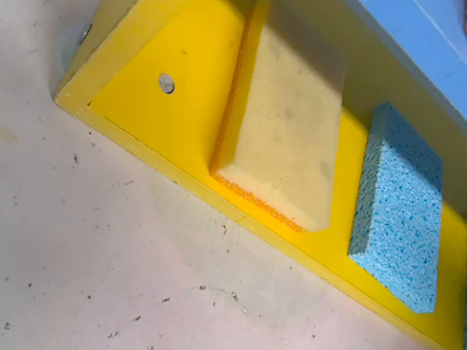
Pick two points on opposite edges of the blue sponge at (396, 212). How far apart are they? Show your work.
Actual size ~ 12.0 cm
Edges: (391, 292), (404, 119)
Apparent size = sqrt((404 - 391)**2 + (292 - 119)**2) = 173 px
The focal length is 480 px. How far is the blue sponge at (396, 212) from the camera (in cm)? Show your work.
Distance = focal length * actual size / apparent size = 480 * 12.0 / 173 = 33.3 cm
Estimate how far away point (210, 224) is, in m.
0.255
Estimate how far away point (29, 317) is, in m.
0.190
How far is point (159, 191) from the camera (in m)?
0.240
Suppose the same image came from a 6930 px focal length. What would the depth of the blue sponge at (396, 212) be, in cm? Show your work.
Distance = focal length * actual size / apparent size = 6930 * 12.0 / 173 = 480.7 cm
